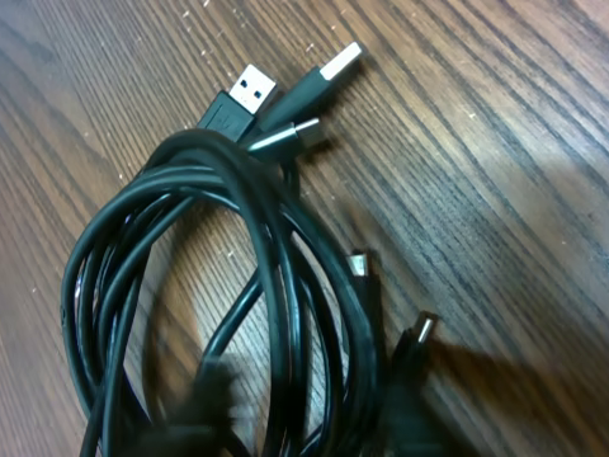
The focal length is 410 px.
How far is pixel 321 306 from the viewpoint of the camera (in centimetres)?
10.4

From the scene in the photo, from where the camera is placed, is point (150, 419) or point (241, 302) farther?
point (150, 419)

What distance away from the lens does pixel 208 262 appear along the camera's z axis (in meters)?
0.157

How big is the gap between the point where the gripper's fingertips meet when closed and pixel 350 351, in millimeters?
12

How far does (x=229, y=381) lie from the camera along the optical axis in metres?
0.082

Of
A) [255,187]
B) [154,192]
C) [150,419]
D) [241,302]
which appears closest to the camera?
[255,187]

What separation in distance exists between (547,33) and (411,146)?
0.045 m

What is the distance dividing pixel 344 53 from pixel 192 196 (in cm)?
6.3

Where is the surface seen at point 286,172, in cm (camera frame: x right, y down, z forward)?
(-0.6, -1.8, 13.2)

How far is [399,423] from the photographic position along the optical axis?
0.222 feet

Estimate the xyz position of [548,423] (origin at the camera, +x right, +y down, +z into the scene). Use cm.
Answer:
(6.2, 5.0, 10.3)

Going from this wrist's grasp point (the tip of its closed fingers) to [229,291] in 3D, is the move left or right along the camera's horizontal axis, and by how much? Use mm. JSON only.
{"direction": "left", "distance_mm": 30}

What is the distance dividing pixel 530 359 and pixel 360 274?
5.0 cm

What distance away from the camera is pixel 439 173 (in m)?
0.118

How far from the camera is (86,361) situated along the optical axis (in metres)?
0.148

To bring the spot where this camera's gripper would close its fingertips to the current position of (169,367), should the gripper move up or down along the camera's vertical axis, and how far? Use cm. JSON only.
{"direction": "down", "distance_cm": 2.1}

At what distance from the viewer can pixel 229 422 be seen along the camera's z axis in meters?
0.083

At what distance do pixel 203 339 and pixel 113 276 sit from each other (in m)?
0.040

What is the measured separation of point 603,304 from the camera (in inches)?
3.86

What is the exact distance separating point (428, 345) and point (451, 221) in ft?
0.119

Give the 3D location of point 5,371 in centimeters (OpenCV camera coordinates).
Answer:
(-15.7, 7.5, 21.9)

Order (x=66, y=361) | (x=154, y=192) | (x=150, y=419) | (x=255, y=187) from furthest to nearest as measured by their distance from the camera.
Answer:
1. (x=66, y=361)
2. (x=150, y=419)
3. (x=154, y=192)
4. (x=255, y=187)

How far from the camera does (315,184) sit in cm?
13.6

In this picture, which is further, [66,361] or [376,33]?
[66,361]

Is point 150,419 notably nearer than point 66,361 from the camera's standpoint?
Yes

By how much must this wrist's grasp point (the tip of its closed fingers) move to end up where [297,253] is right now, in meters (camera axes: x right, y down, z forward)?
(-0.004, -0.028, 0.004)
